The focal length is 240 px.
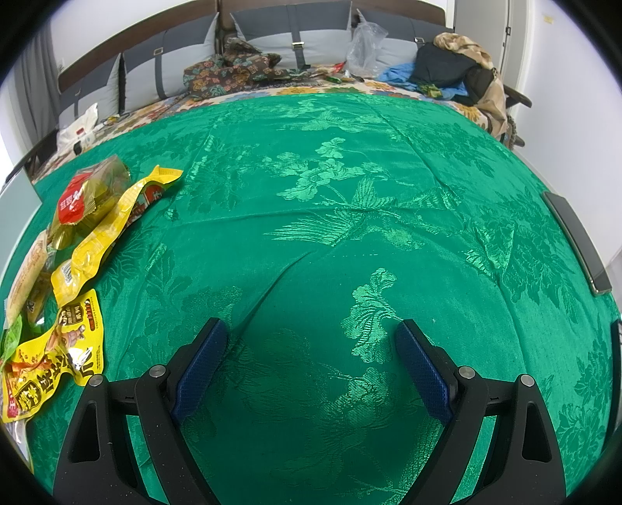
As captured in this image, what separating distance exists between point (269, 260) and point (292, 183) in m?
0.077

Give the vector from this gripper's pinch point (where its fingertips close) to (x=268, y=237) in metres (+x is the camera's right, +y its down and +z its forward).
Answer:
(-0.026, -0.049, 0.022)

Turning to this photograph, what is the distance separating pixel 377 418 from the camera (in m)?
0.087

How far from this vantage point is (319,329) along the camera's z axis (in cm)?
11.5

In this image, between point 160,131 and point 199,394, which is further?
point 160,131

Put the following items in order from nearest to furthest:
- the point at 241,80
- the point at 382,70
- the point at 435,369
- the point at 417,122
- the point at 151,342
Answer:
the point at 435,369, the point at 151,342, the point at 417,122, the point at 241,80, the point at 382,70

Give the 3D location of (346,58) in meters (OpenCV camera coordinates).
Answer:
(0.172, -0.877, 0.779)

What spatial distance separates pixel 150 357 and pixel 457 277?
187 millimetres

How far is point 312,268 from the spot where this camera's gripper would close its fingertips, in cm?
3.1

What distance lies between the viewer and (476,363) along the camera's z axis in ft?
0.316

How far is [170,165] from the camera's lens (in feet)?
0.734

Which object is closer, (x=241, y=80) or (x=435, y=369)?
(x=435, y=369)

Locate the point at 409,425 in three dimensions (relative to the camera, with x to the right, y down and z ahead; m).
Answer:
(0.047, 0.078, 0.083)

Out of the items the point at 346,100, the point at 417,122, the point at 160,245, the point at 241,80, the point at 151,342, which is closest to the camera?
the point at 151,342

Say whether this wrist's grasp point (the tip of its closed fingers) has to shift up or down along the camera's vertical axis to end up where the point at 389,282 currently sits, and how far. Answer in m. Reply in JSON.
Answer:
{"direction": "up", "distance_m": 0.022}

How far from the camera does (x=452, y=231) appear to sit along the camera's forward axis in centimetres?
15.3

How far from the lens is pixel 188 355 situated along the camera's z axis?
7.7 cm

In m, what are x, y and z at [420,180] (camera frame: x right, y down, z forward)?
(0.101, -0.070, 0.191)

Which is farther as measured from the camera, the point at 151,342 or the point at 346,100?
the point at 346,100

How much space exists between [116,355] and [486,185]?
34.5 cm

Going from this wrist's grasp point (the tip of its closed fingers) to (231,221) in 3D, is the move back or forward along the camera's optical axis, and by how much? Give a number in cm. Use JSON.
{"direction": "forward", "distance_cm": 3.3}

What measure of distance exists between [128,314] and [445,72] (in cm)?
120.6

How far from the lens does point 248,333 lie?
11.4cm

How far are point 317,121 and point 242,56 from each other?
88.2 cm

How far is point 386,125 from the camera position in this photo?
0.892 ft

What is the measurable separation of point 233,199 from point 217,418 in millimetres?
151

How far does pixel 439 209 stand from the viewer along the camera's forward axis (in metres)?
0.166
